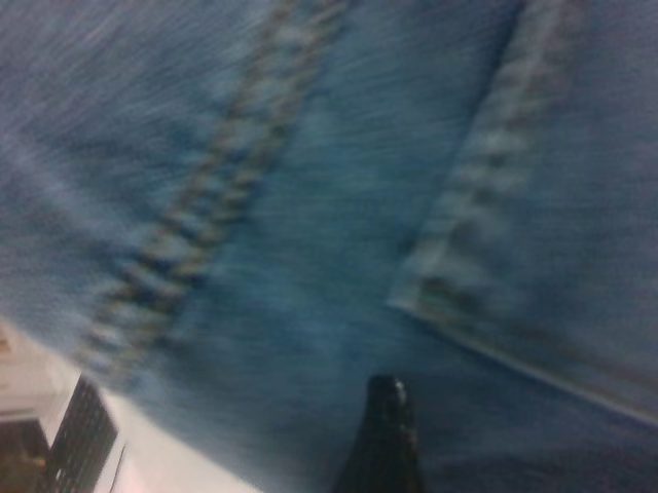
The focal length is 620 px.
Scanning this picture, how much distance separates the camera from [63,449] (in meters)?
1.079

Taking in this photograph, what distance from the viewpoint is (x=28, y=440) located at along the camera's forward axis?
115.6cm

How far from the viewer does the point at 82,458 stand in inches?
40.78

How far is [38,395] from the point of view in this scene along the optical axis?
1.156 m

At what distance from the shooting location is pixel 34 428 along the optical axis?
1151 mm

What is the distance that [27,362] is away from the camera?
121.6cm
